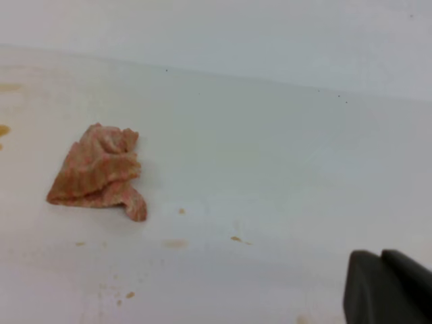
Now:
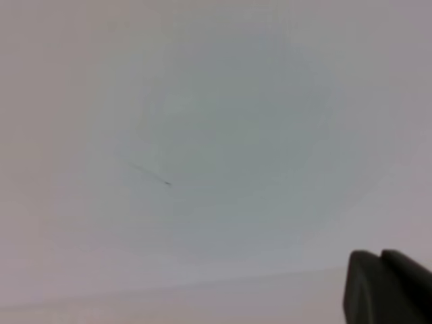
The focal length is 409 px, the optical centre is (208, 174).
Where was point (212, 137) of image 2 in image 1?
out of view
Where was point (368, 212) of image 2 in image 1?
[332, 19]
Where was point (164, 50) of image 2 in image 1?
out of view
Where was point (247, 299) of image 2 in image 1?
[175, 82]
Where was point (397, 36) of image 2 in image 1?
out of view
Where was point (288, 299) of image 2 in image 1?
[220, 91]
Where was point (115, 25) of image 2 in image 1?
out of view
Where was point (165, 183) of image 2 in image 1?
out of view
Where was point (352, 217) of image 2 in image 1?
[314, 21]
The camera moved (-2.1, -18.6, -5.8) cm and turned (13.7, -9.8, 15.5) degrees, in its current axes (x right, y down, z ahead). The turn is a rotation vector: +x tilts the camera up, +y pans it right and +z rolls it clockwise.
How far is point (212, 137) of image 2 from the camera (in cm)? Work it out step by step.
Same point in image 1: out of view, so can't triangulate
Depth by eye ~ 58.1 cm
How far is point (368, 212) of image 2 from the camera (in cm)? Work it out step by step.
Same point in image 1: (332, 19)
Lens distortion: small
With the camera's turn undone = (332, 19) rotated by (-13.7, 9.8, -15.5) degrees = (367, 81)
Disparity in y = 81 - 212 = -131 px
Pixels from centre = 81 - 174 = -93 px
Depth = (focal length * move down - pixels from centre * move ahead) / disparity = (409 * (-18.6) - (-93) * (-5.8)) / (-131) = (-7607.4 - 539.4) / (-131) = -8146.8 / (-131) = 62.2 cm
